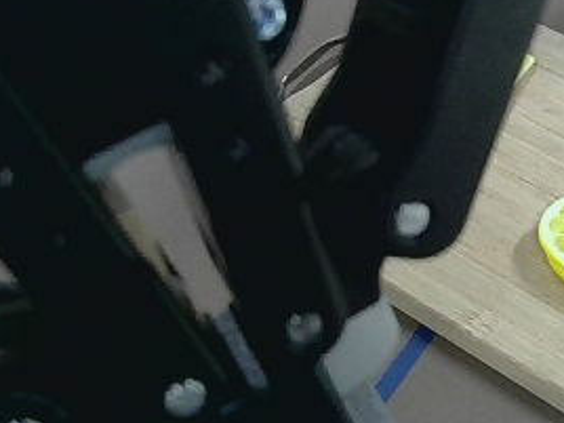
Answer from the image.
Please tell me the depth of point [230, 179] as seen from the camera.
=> 11.9 cm
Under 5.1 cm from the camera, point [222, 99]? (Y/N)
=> N
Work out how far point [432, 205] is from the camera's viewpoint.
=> 13.4 cm
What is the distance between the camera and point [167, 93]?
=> 11.1 cm
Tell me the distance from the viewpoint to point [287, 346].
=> 13.6 cm
